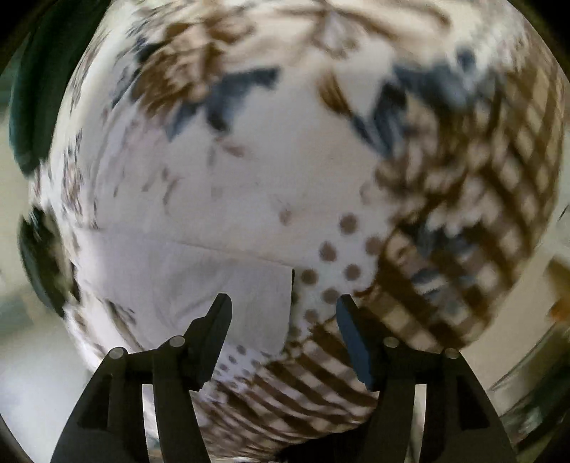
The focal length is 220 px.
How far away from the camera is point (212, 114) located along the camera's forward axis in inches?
6.55

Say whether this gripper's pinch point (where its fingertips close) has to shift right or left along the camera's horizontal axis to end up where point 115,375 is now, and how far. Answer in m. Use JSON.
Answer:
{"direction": "left", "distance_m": 0.058}

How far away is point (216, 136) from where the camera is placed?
16.8 cm

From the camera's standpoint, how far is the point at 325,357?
16.3cm

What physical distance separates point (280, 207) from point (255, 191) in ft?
0.08

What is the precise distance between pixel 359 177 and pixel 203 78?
7.04 inches

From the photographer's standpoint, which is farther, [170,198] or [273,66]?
[170,198]

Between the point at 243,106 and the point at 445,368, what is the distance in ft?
0.68

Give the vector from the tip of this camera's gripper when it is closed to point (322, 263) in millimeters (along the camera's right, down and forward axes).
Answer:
(28, -22, 23)

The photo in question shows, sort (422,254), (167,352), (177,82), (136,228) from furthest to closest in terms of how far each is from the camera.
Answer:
(136,228)
(177,82)
(422,254)
(167,352)

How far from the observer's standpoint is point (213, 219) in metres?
0.18

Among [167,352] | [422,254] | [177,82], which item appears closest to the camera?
[167,352]

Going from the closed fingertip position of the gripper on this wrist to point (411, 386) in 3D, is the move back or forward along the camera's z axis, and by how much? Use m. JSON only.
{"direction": "back", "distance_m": 0.083}

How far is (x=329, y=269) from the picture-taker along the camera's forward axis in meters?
0.15

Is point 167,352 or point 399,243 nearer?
point 167,352

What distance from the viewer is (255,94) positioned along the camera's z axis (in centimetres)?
15.0

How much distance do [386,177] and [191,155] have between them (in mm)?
166

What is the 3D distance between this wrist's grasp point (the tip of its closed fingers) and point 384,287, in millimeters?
71

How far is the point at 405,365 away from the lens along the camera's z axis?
0.06 meters

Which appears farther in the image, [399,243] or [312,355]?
[312,355]

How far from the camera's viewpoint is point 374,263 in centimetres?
13.9

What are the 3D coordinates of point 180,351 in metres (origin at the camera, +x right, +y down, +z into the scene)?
(-0.037, 0.039, 0.067)

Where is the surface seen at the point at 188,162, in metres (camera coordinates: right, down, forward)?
(-0.086, -0.076, 0.183)

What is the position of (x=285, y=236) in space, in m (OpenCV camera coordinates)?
(0.003, -0.005, 0.160)

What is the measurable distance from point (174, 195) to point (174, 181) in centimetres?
1.4

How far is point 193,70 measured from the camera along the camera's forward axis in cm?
16.5

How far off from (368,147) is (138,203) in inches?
9.83
